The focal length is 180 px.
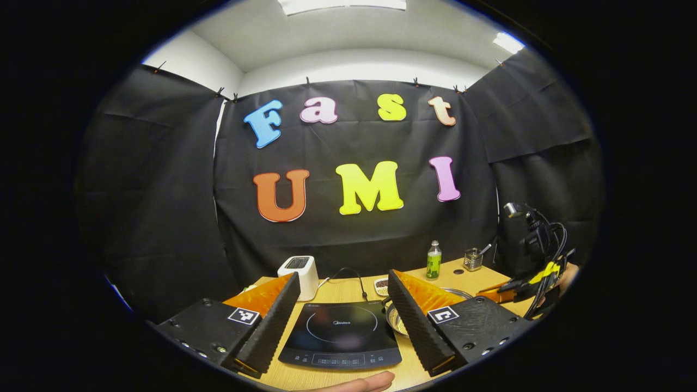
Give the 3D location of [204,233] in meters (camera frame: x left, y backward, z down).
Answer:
(0.766, -0.684, 0.209)

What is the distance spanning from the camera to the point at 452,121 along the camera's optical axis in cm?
92.9

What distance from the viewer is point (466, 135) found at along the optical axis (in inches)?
35.71

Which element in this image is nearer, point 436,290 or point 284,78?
point 436,290

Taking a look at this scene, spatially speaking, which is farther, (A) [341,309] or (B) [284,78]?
(B) [284,78]

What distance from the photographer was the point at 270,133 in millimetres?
923

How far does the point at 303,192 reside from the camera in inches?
35.48

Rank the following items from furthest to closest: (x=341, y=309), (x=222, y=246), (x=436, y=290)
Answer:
(x=222, y=246)
(x=341, y=309)
(x=436, y=290)

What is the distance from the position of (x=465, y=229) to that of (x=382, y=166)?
657 mm

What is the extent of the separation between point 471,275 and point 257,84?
2.035m

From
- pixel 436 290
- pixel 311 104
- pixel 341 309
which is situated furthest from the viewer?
pixel 311 104

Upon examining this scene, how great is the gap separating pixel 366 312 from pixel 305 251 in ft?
1.723

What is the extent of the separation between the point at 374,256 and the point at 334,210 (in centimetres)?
33.9

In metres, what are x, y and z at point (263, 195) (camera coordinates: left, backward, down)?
(0.461, -0.878, -0.020)

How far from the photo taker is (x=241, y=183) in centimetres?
87.4

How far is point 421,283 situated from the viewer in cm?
11.0

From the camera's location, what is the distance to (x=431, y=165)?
89.9 centimetres

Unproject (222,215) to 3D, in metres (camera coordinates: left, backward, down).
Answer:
(0.725, -0.825, 0.108)

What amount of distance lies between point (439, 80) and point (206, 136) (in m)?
1.888

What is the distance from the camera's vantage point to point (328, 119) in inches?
37.22

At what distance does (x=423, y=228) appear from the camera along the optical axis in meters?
0.855

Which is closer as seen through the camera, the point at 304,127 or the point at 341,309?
the point at 341,309

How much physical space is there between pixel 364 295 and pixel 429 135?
102.4cm
